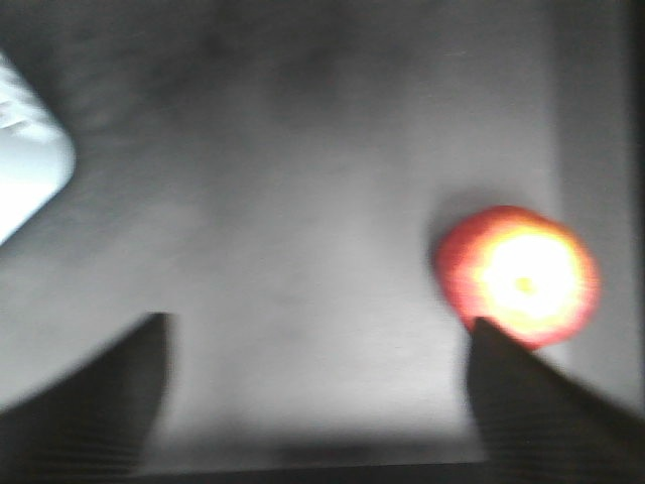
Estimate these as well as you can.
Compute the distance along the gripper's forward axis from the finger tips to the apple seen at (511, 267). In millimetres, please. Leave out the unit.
126
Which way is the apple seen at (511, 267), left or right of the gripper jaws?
right
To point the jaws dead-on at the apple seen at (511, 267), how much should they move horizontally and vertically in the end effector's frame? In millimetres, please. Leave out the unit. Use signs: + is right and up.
[96, -39]
